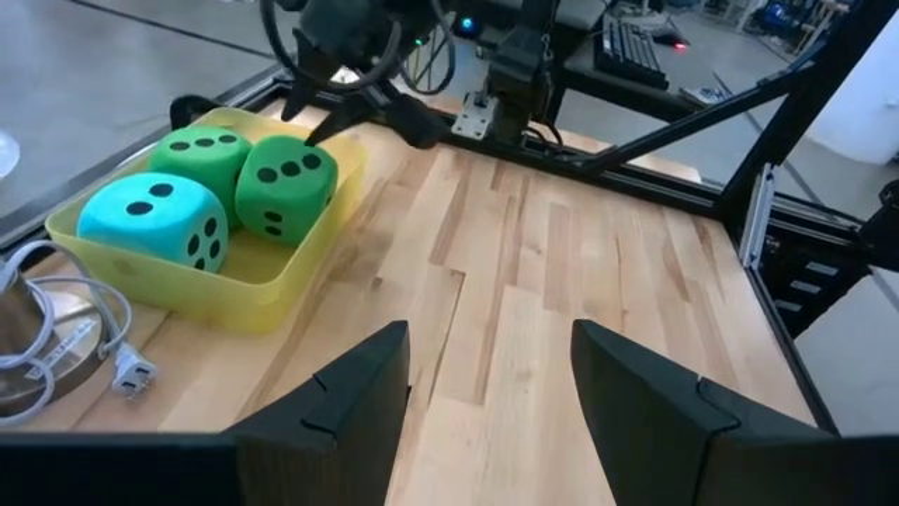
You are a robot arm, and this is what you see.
Q1. whats the distance gripper tips -> the green die near x=288, y=174
A1. 37 centimeters.

